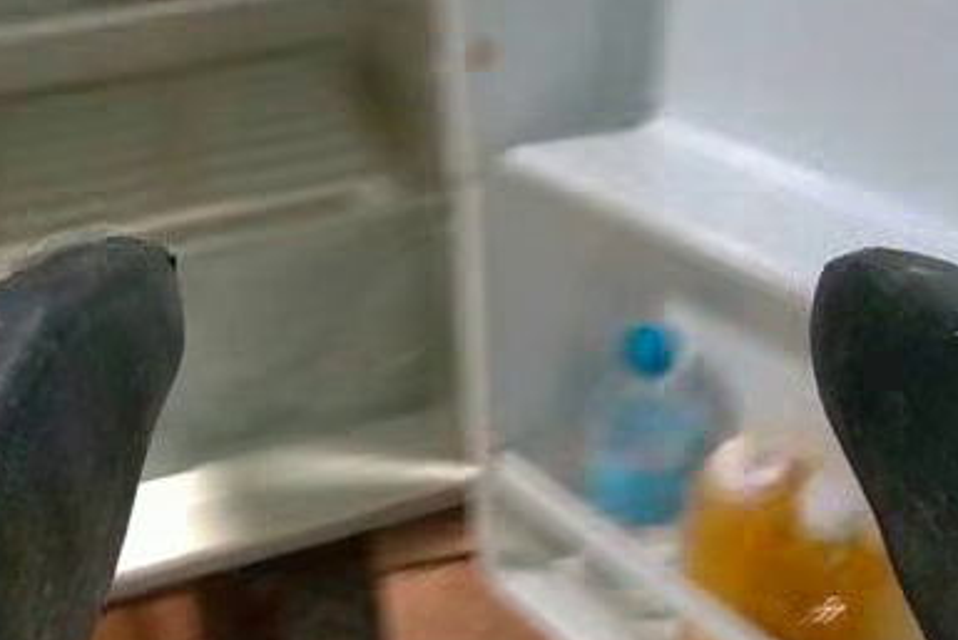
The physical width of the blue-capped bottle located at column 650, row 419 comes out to 7.4 centimetres.
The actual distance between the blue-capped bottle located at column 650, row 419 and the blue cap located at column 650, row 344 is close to 4.6 centimetres.
